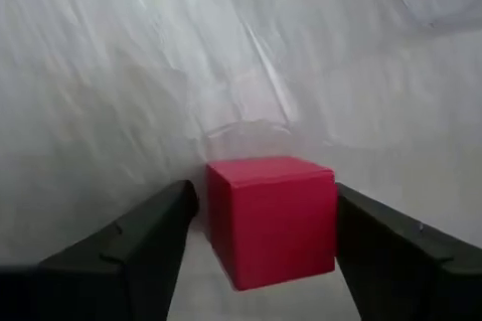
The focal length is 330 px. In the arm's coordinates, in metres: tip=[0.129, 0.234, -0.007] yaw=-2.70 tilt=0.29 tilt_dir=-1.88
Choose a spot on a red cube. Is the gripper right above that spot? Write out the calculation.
Red cube: pixel (270, 221)
Where the gripper would land: (261, 196)
Gap right in the image ≈ -0.004 m
Gap up in the image ≈ 0.001 m
Image right, in the arm's axes = (cos(yaw), sin(yaw)) = (cos(-2.70), sin(-2.70)) = (-0.904, -0.427)
Image up, in the arm's axes = (-sin(yaw), cos(yaw)) = (0.427, -0.904)
Move = gap right × image right + gap up × image up = -0.004 × (-0.904, -0.427) + 0.001 × (0.427, -0.904) = (0.004, 0.001) m
Goal = tip + move = (0.129, 0.234) + (0.004, 0.001) = (0.133, 0.235) m
Length of the move = √(0.004² + 0.001²) = 0.004 m
Lined up (within 0.02 m)? 0.004 < 0.02, so yes
